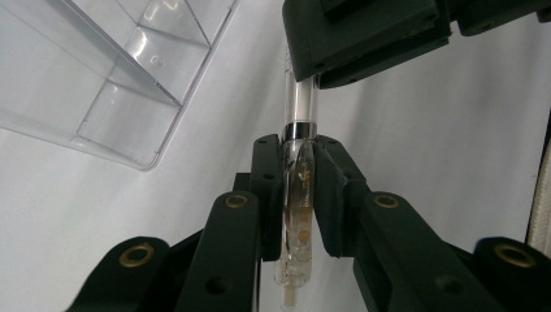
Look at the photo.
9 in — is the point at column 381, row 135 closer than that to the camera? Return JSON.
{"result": true}

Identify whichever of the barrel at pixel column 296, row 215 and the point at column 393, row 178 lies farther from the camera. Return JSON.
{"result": "point at column 393, row 178"}

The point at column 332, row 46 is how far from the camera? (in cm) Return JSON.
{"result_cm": 7.3}

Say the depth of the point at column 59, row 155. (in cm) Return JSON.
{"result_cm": 17.1}

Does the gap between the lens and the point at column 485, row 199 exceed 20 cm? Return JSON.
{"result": false}

